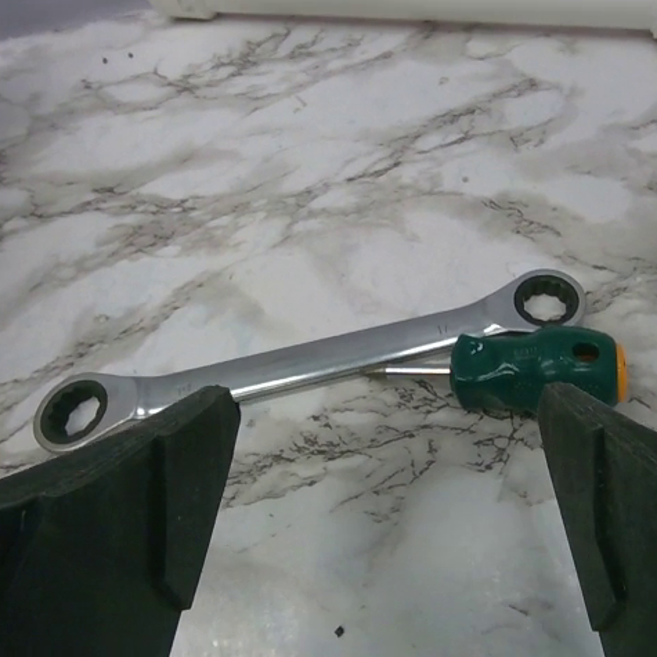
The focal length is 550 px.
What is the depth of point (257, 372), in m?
0.23
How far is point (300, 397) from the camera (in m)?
0.23
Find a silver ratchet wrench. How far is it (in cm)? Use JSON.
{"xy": [345, 356], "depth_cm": 22.6}
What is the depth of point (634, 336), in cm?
22.0
